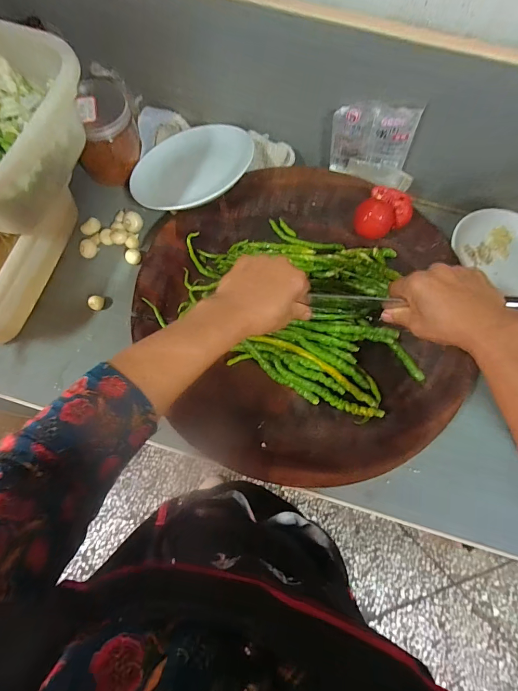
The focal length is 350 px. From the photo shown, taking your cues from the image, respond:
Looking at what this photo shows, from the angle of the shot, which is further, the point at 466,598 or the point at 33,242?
the point at 466,598

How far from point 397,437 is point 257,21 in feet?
1.758

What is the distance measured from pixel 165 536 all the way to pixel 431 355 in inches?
15.37

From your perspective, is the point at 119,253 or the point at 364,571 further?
the point at 364,571

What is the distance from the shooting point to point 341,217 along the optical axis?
50.6 centimetres

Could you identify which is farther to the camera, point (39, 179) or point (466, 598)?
point (466, 598)

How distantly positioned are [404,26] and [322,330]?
35.0 centimetres

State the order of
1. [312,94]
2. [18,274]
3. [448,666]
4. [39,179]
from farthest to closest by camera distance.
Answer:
[448,666], [312,94], [18,274], [39,179]

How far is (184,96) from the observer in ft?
1.673

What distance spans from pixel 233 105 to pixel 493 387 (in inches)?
19.59

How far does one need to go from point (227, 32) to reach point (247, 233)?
24.6cm

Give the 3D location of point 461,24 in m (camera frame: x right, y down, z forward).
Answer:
(0.216, -0.342, 0.375)

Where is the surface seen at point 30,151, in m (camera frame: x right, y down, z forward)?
(-0.221, -0.188, 0.341)

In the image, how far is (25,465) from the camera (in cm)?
21.8

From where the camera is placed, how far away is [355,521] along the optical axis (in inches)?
44.65

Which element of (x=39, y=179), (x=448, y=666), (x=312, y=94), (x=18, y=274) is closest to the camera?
(x=39, y=179)

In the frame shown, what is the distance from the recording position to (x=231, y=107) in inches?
20.18

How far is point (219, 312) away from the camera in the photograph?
1.022 ft

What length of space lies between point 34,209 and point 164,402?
10.75 inches

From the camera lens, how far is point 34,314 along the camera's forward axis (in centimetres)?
47.7

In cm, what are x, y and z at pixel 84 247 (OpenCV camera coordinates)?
(-24.5, -13.7, 49.4)

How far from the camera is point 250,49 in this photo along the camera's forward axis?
456 millimetres

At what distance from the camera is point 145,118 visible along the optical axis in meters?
0.515
